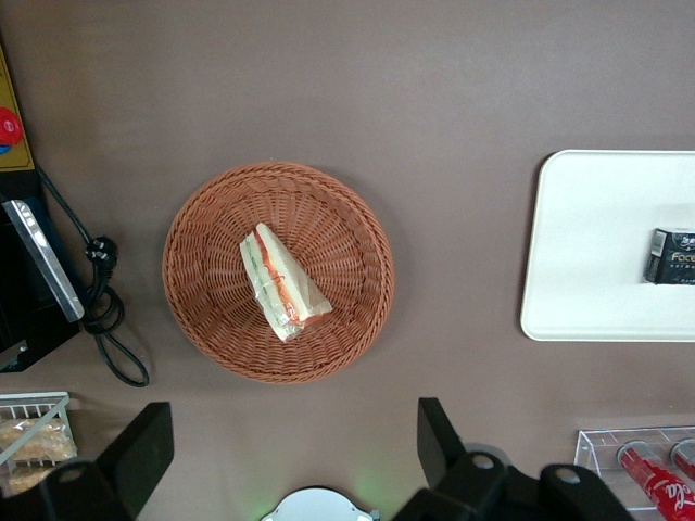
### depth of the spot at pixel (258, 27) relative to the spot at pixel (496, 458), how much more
~39.2 cm

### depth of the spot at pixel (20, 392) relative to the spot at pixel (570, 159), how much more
~10.8 cm

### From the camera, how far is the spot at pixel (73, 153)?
~54.1 cm

